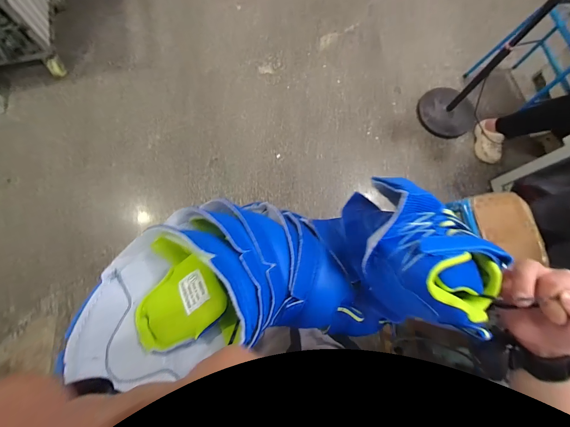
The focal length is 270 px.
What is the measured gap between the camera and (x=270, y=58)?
1691 mm

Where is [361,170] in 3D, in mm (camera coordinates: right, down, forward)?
(430, -246, 1517)

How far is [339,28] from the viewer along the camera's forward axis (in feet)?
5.83

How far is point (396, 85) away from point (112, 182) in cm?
175.8

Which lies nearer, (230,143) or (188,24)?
(230,143)

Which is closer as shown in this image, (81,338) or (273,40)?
(81,338)

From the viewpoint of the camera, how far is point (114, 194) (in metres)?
1.43

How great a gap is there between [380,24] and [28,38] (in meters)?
2.01

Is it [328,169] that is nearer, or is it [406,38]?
[328,169]

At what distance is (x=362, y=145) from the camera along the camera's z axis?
5.089ft

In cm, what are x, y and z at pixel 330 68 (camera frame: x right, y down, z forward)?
(28.8, -93.0, 171.2)

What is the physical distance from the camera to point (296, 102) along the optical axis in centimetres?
163.2

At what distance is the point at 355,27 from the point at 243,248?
205.5 centimetres

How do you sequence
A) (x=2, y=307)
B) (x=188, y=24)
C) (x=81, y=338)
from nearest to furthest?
(x=81, y=338), (x=2, y=307), (x=188, y=24)

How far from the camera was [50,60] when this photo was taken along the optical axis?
152.0cm

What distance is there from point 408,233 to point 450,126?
1.68 m

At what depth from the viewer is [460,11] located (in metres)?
1.83

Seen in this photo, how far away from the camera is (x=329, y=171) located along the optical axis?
1.51 metres

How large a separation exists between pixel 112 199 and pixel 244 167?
2.358 feet

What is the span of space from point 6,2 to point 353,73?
175.6 centimetres

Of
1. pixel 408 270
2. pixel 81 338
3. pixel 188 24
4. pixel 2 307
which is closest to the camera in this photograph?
pixel 408 270

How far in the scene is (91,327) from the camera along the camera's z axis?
0.799ft

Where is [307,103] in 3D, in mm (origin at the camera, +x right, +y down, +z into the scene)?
(138, -672, 1633)
